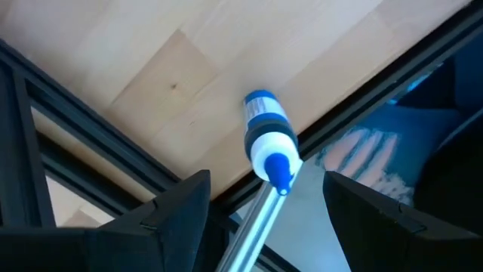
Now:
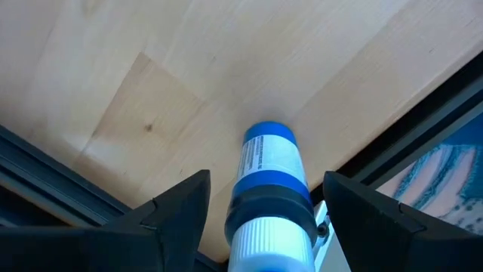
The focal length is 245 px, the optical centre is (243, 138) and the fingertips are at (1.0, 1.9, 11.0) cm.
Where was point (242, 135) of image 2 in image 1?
[244, 98]
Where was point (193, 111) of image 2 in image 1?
[210, 77]
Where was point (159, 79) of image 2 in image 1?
[188, 52]
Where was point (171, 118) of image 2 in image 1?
[192, 81]
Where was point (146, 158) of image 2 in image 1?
[166, 110]
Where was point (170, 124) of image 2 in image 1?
[190, 85]
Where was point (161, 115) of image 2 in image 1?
[185, 78]
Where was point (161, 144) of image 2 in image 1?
[180, 100]
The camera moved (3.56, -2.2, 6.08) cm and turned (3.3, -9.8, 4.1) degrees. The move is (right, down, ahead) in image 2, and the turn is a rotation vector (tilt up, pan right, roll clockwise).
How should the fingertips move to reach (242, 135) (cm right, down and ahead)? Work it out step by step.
Same point in image 1: (244, 98)
Lens distortion: small
With the camera's turn undone = (244, 98) rotated by (-3.3, 9.8, -4.1) degrees = (284, 110)
Disparity in x = 284 - 242 = 42 px
Pixels from centre = 284 - 243 = 41 px
Depth = (focal length * move right - pixels from centre * move ahead) / disparity = (245 * 3.56 - 41 * 6.08) / 42 = (872.2 - 249.28) / 42 = 622.92 / 42 = 14.8 cm
Right of the camera = (x - centre x) * depth / focal length = (242 - 243) * 14.8 / 245 = -0.1 cm
Down from the camera = (y - centre y) * depth / focal length = (135 - 138) * 14.8 / 245 = -0.2 cm
From the fingertips = (right, down, depth) - fingertips = (-0.1, -0.2, 14.8) - (1.0, 1.9, 11.0) = (-1.1, -2.1, 3.8) cm
Between the fingers? no
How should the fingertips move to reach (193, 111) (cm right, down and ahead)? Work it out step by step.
Same point in image 1: (210, 77)
Lens distortion: small
With the camera's turn undone = (210, 77) rotated by (-3.3, 9.8, -4.1) degrees = (249, 93)
Disparity in x = 249 - 193 = 56 px
Pixels from centre = 249 - 243 = 6 px
Depth = (focal length * move right - pixels from centre * move ahead) / disparity = (245 * 3.56 - 6 * 6.08) / 56 = (872.2 - 36.48) / 56 = 835.72 / 56 = 14.9 cm
Right of the camera = (x - centre x) * depth / focal length = (193 - 243) * 14.9 / 245 = -3.0 cm
Down from the camera = (y - centre y) * depth / focal length = (111 - 138) * 14.9 / 245 = -1.6 cm
From the fingertips = (right, down, depth) - fingertips = (-3.0, -1.6, 14.9) - (1.0, 1.9, 11.0) = (-4.0, -3.5, 3.9) cm
Between the fingers? no
